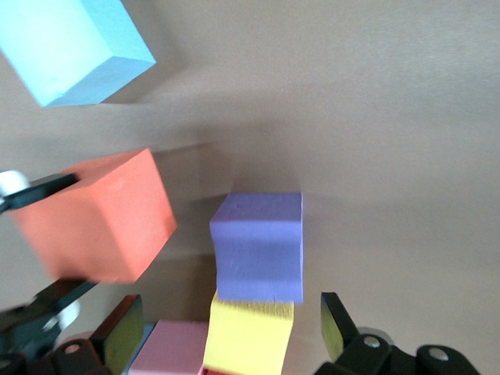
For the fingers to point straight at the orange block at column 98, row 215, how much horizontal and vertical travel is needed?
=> left: 7.9 cm and up: 4.3 cm
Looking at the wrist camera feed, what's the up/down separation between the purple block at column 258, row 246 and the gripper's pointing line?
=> up: 2.1 cm
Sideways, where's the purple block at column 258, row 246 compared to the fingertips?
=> right: 1.5 cm
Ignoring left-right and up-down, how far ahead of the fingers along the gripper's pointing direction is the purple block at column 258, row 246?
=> 2.5 cm
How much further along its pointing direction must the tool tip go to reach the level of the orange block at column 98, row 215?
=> 1.8 cm
